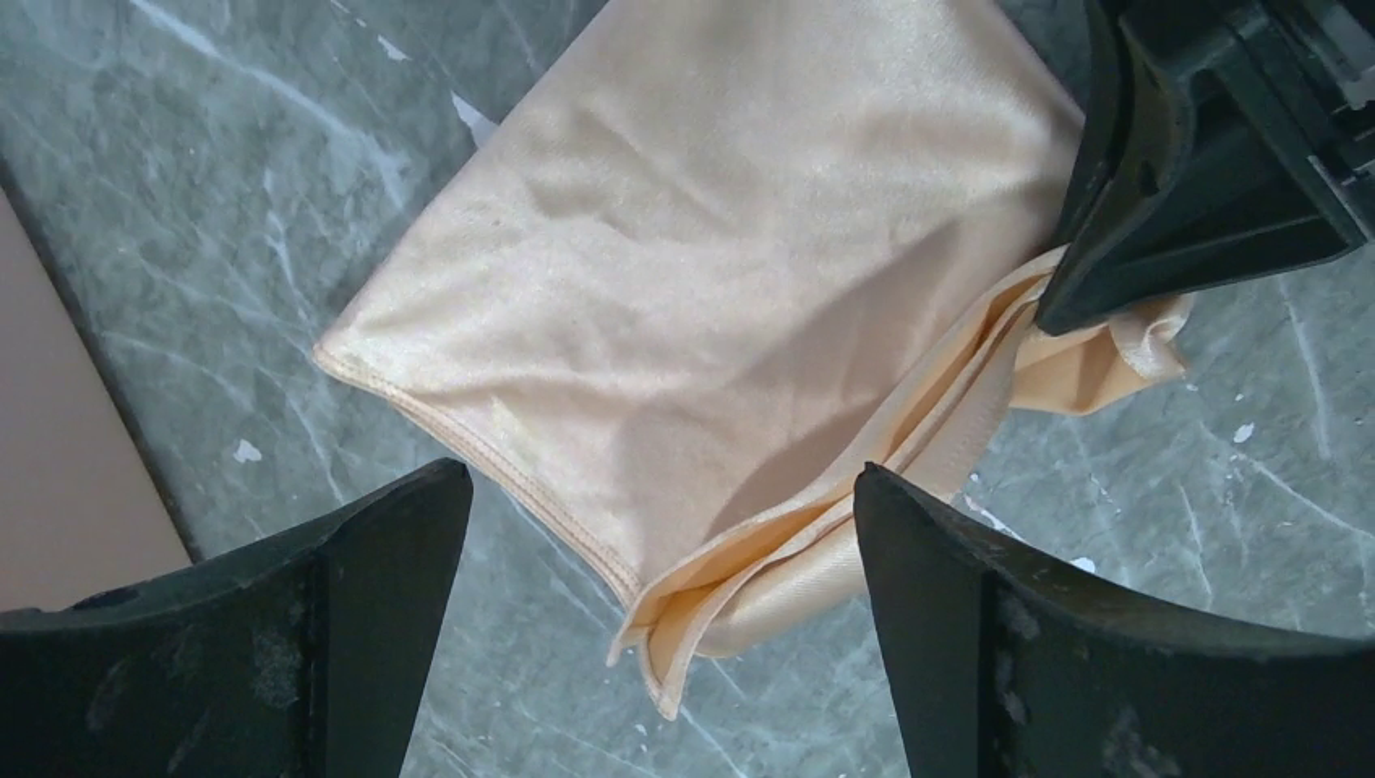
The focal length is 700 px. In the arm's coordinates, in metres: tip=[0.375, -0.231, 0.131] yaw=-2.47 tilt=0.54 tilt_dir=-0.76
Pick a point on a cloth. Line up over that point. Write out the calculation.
Cloth: pixel (694, 308)
Where the gripper would land: (698, 333)
Offset right in the picture ≈ -0.002 m
Offset up in the picture ≈ 0.009 m
Picture right, in the arm's axes = (cos(yaw), sin(yaw)) = (cos(-2.47), sin(-2.47)) = (-0.783, -0.622)
Picture up, in the arm's axes = (-sin(yaw), cos(yaw)) = (0.622, -0.783)
Move = offset right * picture right + offset up * picture up = -0.002 * (-0.783, -0.622) + 0.009 * (0.622, -0.783) = (0.007, -0.006) m
New position = tip + move = (0.375, -0.231) + (0.007, -0.006) = (0.382, -0.237) m
Distance to move = sqrt(0.007^2 + (-0.006)^2) = 0.009 m
Lined up before moving (within 0.02 m)? 0.009 < 0.02, so yes
